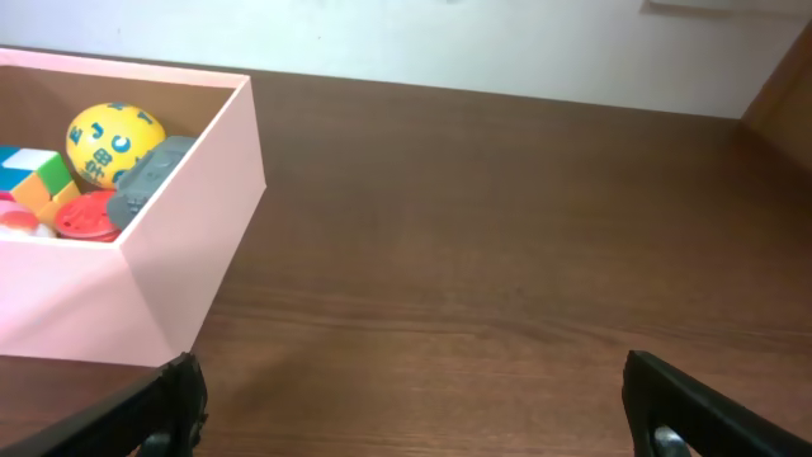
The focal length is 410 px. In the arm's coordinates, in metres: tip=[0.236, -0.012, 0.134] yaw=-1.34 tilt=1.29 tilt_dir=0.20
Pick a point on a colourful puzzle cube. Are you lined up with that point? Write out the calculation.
Colourful puzzle cube: pixel (38, 184)
Going straight down, the gripper lands: below the picture
Gap right in the picture ≈ -0.246 m
Gap up in the picture ≈ 0.183 m
Picture right, in the arm's axes = (cos(yaw), sin(yaw)) = (cos(-1.34), sin(-1.34)) = (0.229, -0.973)
Picture up, in the arm's axes = (-sin(yaw), cos(yaw)) = (0.973, 0.229)
Move = gap right × picture right + gap up × picture up = -0.246 × (0.229, -0.973) + 0.183 × (0.973, 0.229) = (0.122, 0.281) m
New position = tip + move = (0.236, -0.012) + (0.122, 0.281) = (0.358, 0.269) m
Length of the move = √(0.122² + 0.281²) = 0.306 m
Lined up (within 0.02 m)? 0.306 ≥ 0.02, so no
